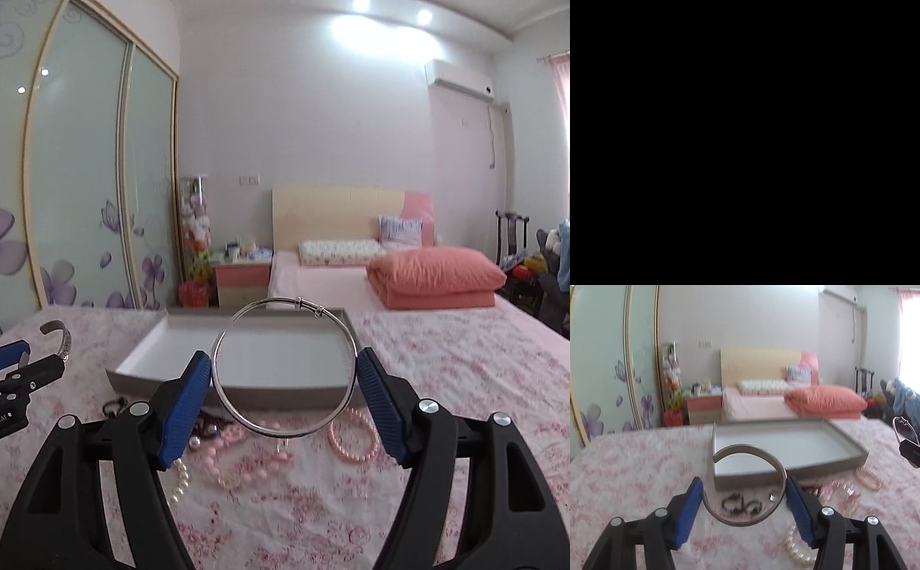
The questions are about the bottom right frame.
Query: Is point (806, 427) more distant from the camera than 0.8 m?
Result: No
Query: Is the white floor at (802, 442) or point (757, 308) the nearer one?
Result: The white floor at (802, 442)
Query: Out of point (751, 505) and point (846, 557), which one is the farther away?
Result: Point (751, 505)
